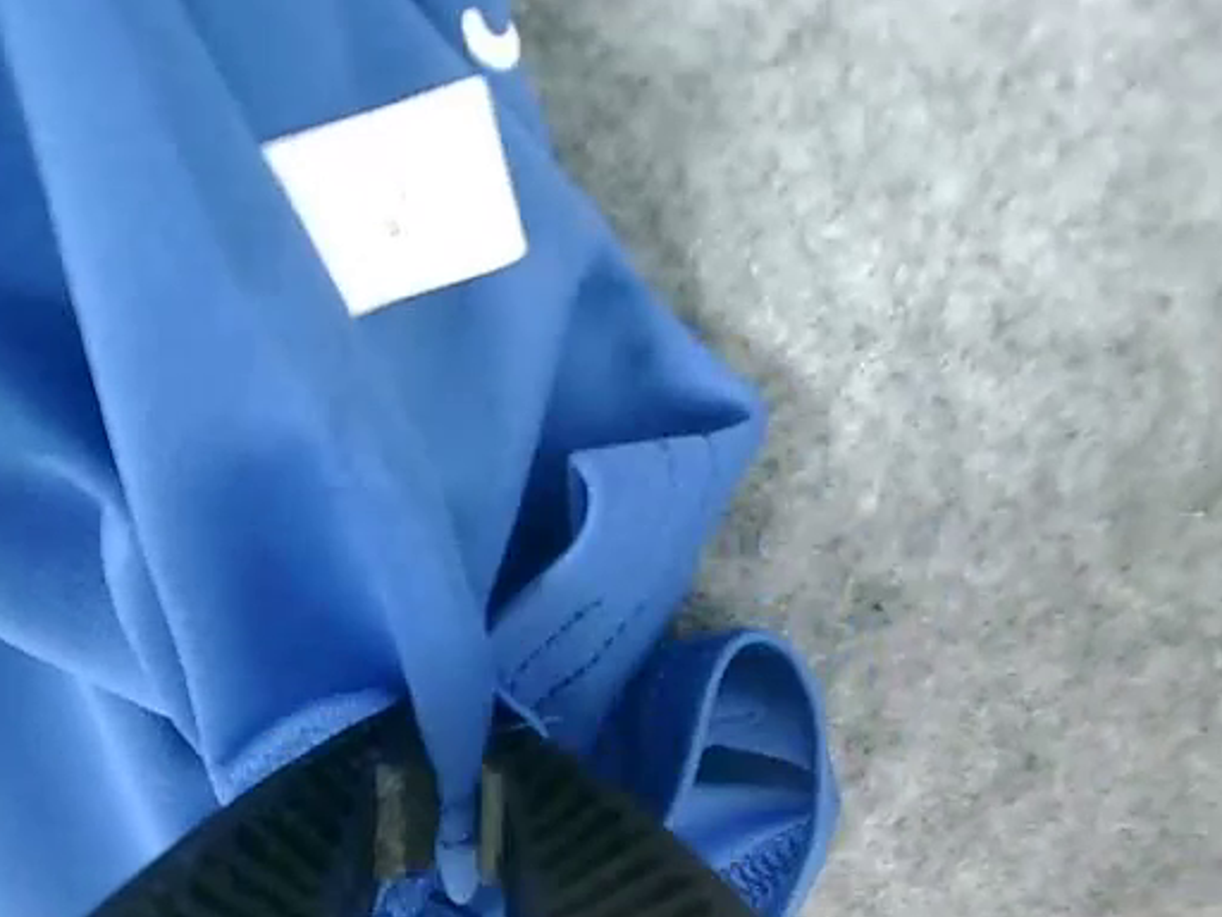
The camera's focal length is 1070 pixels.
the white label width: 2.3 centimetres
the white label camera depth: 11.8 centimetres
